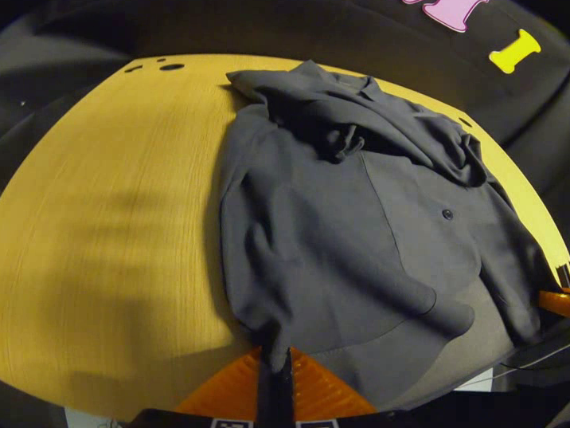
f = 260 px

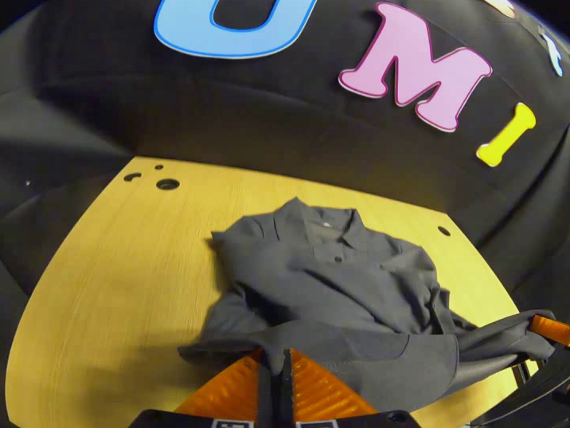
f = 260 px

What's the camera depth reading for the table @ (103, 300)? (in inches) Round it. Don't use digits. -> ten inches
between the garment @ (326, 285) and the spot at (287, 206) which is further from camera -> the spot at (287, 206)
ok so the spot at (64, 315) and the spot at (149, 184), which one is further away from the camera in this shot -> the spot at (149, 184)
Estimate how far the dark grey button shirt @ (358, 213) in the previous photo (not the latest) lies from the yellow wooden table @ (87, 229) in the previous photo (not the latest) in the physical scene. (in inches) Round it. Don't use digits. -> nine inches
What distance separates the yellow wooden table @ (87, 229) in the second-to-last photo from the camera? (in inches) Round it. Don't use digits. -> six inches
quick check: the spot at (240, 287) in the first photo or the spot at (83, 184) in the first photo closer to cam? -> the spot at (240, 287) in the first photo
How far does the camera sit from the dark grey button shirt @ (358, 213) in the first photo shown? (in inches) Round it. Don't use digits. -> eight inches
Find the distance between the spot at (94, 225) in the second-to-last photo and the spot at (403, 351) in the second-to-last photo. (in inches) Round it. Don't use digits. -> ten inches
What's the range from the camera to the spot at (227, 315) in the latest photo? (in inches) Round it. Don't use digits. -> eleven inches
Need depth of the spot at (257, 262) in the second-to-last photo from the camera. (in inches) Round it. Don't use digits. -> six inches
